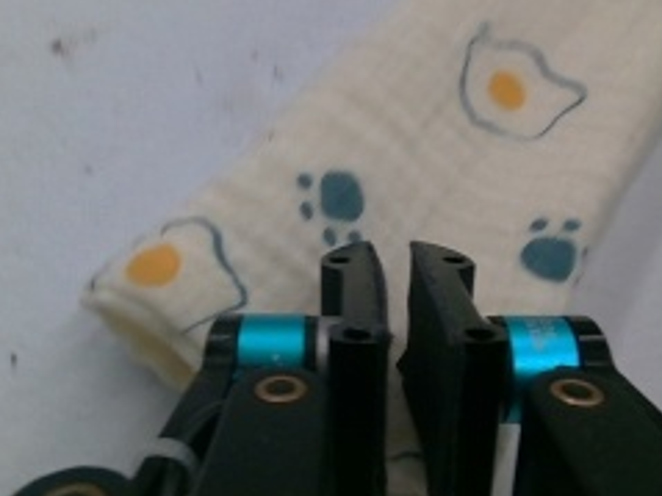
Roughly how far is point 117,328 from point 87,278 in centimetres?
2.1

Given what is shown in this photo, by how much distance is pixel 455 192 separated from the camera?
0.128 meters

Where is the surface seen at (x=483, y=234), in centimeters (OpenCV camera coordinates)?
(3.1, -0.3, 12.3)

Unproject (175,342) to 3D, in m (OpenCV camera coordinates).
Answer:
(-0.025, 0.015, 0.096)

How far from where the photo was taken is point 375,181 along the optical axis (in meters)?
0.120

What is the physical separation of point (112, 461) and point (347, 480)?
0.175 ft

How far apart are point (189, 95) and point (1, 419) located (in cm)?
8.9

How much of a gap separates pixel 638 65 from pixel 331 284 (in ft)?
0.379

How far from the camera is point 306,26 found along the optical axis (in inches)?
6.87

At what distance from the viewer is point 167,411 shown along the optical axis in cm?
11.4

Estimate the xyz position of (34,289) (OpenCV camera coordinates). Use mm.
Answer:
(-62, 9, 126)

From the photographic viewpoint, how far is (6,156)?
0.472 ft

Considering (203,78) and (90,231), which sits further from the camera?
(203,78)

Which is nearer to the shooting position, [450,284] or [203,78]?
[450,284]

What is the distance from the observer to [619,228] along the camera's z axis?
14.2cm

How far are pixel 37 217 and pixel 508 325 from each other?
0.107 m

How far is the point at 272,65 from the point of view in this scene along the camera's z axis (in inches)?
6.51

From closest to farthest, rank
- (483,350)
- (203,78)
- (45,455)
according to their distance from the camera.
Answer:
(483,350) < (45,455) < (203,78)

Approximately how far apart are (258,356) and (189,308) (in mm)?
20

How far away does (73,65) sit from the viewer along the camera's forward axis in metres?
0.161

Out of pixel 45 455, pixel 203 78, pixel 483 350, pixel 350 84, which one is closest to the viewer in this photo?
pixel 483 350

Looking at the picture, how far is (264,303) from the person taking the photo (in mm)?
100

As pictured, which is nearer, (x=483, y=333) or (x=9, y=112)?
(x=483, y=333)
